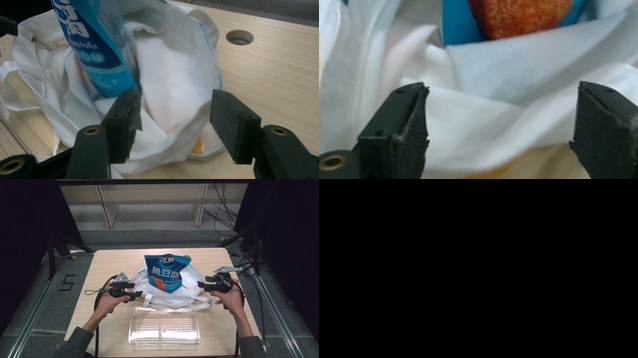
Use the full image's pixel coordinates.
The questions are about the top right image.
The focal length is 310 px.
**Question:** Which of the point at (337, 3) and the point at (465, 37) is at the greater distance from the camera? Reply in plain English.
**Answer:** It would be the point at (465, 37).

**Question:** Where along the depth axis is the point at (537, 123), counting from the camera? A rough figure will do. Reply in plain English.
**Answer:** Its depth is about 178 mm.

**Question:** is the point at (532, 169) closer than 100 mm to the camera
**Answer:** No.

**Question:** how far away is the point at (503, 176) from the camera in this shot
A rough figure will do. Reply in plain English.
**Answer:** About 189 mm from the camera.

**Question:** How far back from the lens is the point at (534, 4)? A rough figure will do. Reply in plain English.
**Answer:** Depth: 191 mm.

**Question:** Distance, the point at (512, 28) to the point at (532, 169)? A rough figure will do. Reply in plain English.
**Answer:** About 93 mm apart.

**Question:** the point at (512, 28) further than 100 mm from cam
**Answer:** Yes.

**Question:** Straight-line distance, the point at (534, 4) to the point at (337, 3)? A rough figure will do. Reply in plain English.
**Answer:** Straight line: 115 mm.

